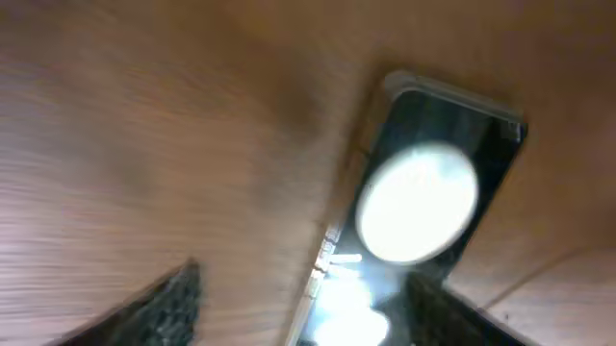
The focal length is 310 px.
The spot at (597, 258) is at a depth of 20.4cm.
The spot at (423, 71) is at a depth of 12.1cm.
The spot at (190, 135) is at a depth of 10.8cm.
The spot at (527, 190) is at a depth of 16.2cm.
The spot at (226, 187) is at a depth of 11.8cm.
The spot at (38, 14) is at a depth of 8.5cm.
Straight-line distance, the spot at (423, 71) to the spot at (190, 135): 9.0cm.
